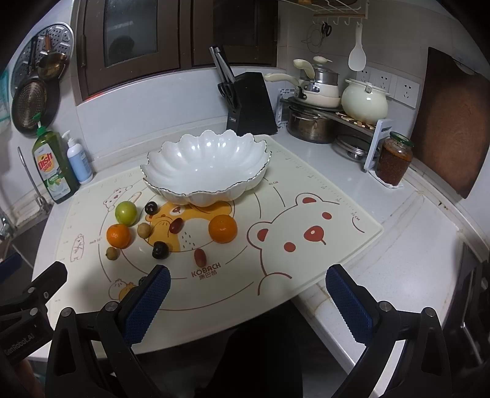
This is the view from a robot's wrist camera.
**Which way, rightward or leftward in the camera's view, must the orange @ 222,228 be slid to knock into the green apple?**
Leftward.

**As a shutter curtain closes across the frame starting from the right, which is hidden last, the orange @ 222,228 or the green apple?**
The green apple.

